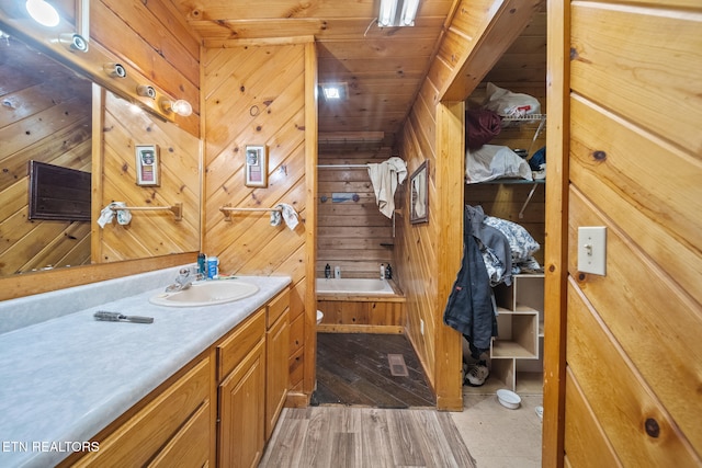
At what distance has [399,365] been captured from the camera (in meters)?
2.10

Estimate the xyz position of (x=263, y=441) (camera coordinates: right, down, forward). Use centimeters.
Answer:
(-45, 106, 122)

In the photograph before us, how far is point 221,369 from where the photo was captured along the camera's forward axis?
835 millimetres

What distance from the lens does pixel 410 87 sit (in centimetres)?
223

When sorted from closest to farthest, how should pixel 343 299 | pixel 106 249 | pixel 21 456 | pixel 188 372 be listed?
pixel 21 456 → pixel 188 372 → pixel 106 249 → pixel 343 299

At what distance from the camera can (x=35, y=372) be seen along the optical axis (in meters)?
0.54

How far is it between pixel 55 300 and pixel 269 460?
3.98 ft

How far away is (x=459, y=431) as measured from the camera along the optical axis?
1.48 meters

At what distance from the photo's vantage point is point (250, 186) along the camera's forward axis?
1698 millimetres

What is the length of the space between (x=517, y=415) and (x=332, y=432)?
4.06ft

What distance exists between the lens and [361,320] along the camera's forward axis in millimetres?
2779

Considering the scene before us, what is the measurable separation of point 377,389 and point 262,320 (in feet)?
3.73

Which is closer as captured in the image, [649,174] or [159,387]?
[649,174]

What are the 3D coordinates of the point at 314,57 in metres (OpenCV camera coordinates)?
(-0.26, -1.23, 1.67)

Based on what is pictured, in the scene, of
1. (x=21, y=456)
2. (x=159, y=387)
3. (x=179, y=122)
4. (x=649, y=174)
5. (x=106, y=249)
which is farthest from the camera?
(x=179, y=122)

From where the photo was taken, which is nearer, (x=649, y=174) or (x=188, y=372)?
(x=649, y=174)

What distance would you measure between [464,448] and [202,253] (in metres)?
2.03

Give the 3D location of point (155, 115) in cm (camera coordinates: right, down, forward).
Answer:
(-112, -68, 137)

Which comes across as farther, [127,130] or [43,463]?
[127,130]

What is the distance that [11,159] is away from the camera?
786 millimetres

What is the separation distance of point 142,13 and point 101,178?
0.98 meters

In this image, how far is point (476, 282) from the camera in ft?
5.31

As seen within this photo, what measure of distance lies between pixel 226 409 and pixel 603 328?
1158mm
